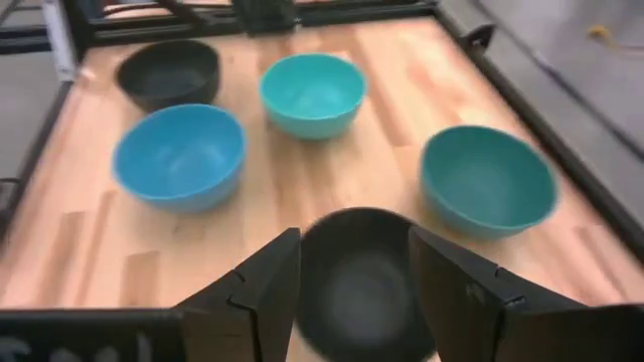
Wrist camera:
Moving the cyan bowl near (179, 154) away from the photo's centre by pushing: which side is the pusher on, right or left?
Right

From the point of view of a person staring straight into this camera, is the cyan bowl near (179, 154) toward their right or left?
Right

